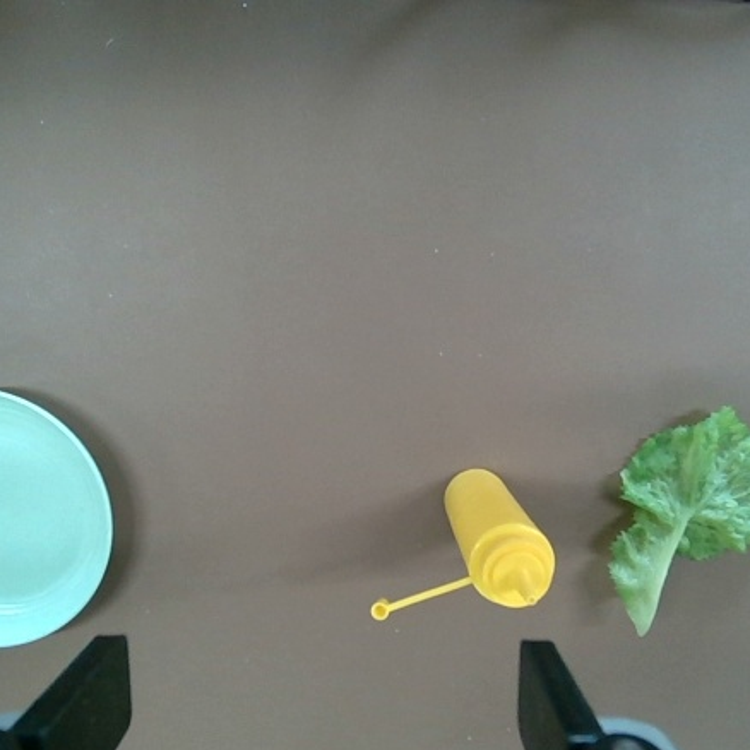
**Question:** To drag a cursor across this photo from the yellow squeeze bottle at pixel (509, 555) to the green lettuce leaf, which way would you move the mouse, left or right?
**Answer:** right

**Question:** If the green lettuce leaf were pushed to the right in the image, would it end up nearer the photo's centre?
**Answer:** no

